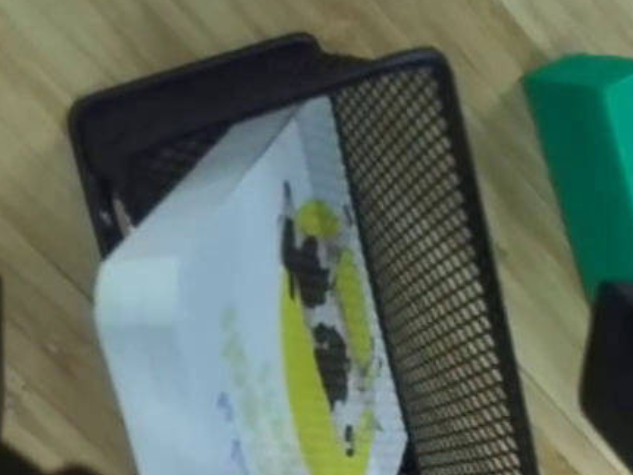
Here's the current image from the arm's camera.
How far from the camera would you say pixel 423,281 is, in cm? A rough figure will do.
23

Pixel 181,40 or pixel 588,249: which one is nearer the camera?
pixel 181,40

Report the depth value at pixel 212,5. [cm] A rough figure will do.
23

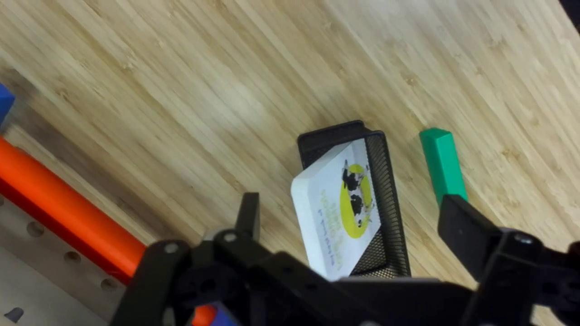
How far from the camera would you say pixel 230,209 is, in cm? A rough figure will do.
30

Report the depth value at pixel 17,142. [cm] A rough figure will do.
27

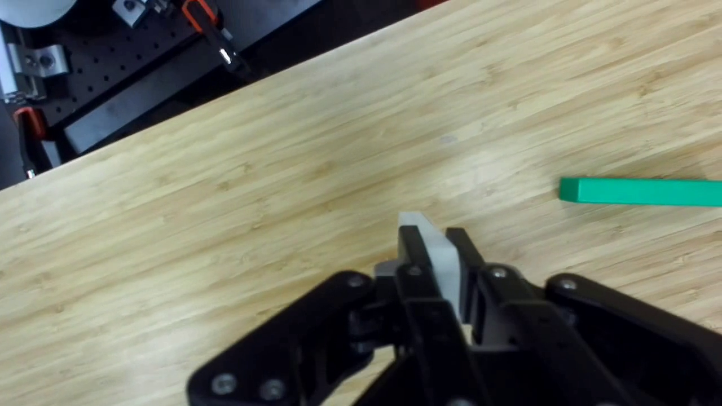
How far from the camera would you say pixel 545,99 is, in cm? A rough figure will do.
27

Report the depth value at pixel 316,369. [cm] A rough figure will do.
10

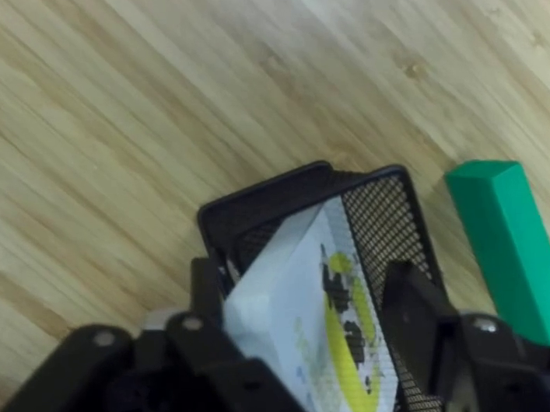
How far from the camera would you say pixel 261,116 is, in cm? A rough figure will do.
22

Report the depth value at pixel 113,94. [cm] A rough figure will do.
20

